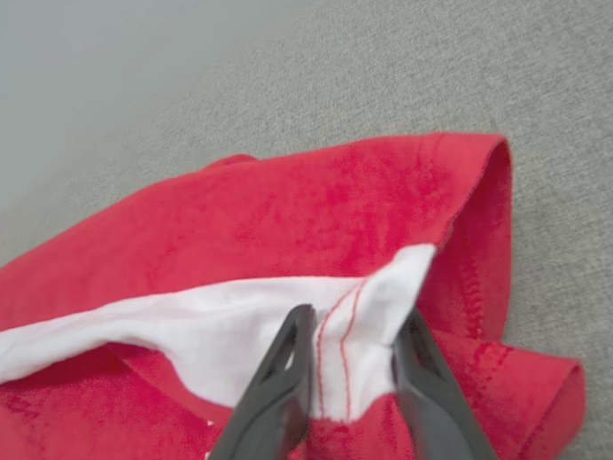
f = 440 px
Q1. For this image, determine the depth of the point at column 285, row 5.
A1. 582 mm

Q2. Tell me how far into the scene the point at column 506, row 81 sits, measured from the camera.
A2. 158 mm

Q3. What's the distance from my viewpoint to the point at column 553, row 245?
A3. 116 mm

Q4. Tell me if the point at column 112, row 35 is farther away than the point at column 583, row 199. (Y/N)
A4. Y

